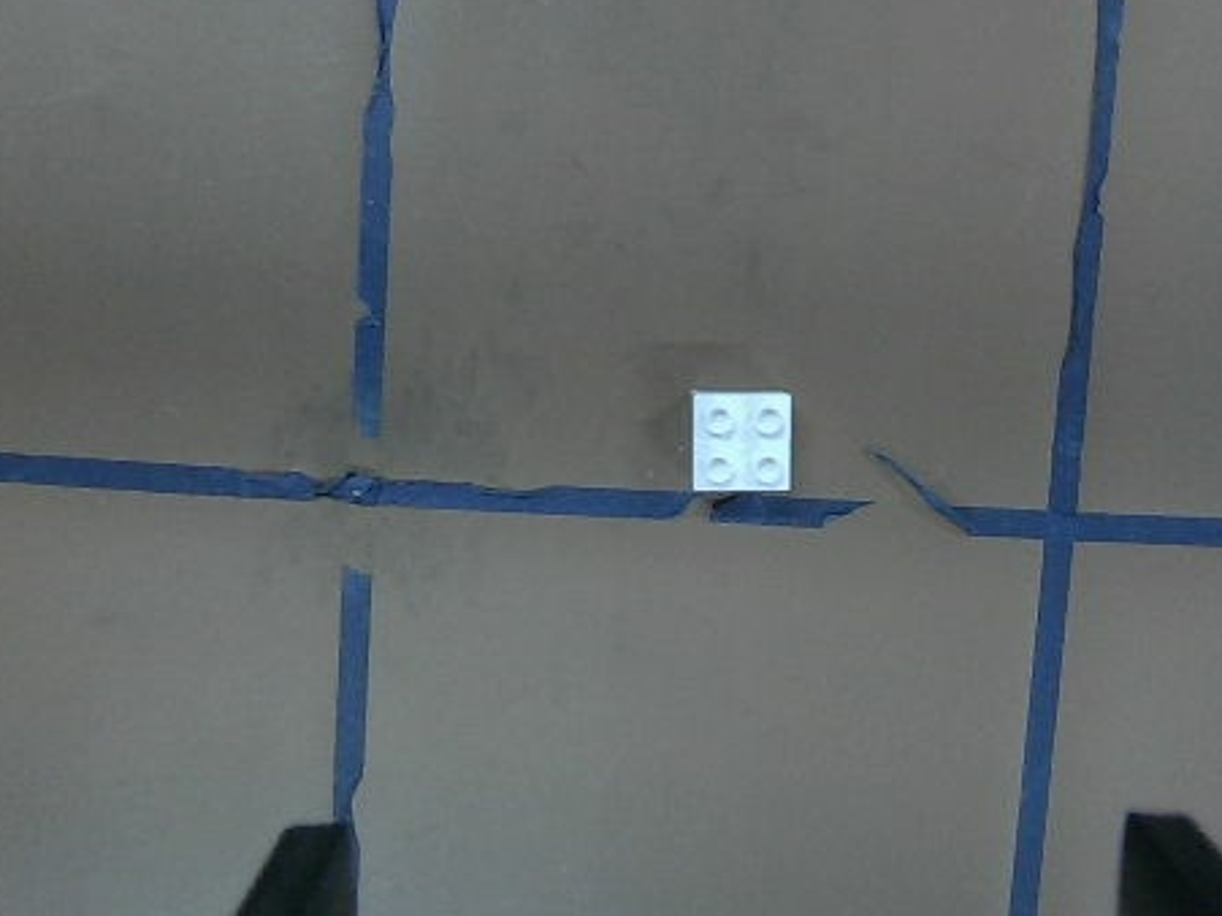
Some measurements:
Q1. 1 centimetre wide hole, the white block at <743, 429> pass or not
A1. no

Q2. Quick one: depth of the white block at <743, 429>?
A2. Its depth is about 41 centimetres.

